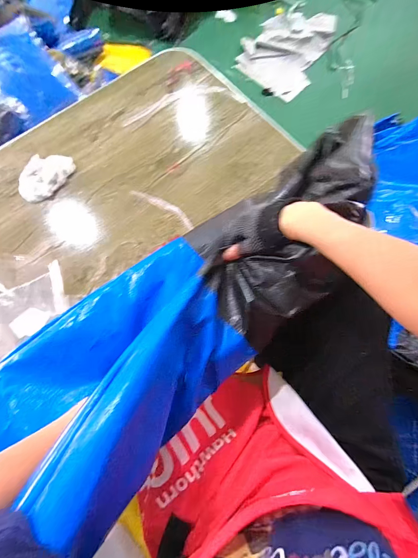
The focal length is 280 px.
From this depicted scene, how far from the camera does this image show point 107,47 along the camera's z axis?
1.070 metres

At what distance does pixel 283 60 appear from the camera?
1.235 meters

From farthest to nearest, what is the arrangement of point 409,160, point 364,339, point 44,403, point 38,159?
point 409,160
point 38,159
point 364,339
point 44,403

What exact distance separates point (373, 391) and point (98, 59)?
134.7 cm

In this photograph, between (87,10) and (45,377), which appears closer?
(45,377)

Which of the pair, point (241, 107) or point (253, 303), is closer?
point (253, 303)

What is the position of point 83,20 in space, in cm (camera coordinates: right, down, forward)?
(-54.1, -111.4, 119.9)

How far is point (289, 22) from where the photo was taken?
1.272 metres

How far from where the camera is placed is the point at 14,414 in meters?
0.366

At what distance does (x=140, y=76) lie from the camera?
0.604m

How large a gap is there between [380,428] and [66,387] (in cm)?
45.6

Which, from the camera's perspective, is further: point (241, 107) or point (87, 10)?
point (87, 10)

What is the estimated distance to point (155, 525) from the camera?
1.266 feet

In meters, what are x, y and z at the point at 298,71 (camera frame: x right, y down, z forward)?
(0.389, -0.897, 1.209)

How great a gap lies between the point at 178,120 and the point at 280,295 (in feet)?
1.353

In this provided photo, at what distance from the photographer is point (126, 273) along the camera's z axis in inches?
17.37

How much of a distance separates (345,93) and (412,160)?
16.15 inches

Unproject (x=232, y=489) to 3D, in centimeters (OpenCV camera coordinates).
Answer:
(3.4, 30.3, 39.5)

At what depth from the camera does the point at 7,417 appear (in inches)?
14.29

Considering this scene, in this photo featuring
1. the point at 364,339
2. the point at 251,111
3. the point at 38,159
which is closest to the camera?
the point at 364,339

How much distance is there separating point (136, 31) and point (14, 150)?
1.045 metres

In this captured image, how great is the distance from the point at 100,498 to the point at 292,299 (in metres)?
0.316

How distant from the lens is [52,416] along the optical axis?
37.7 cm
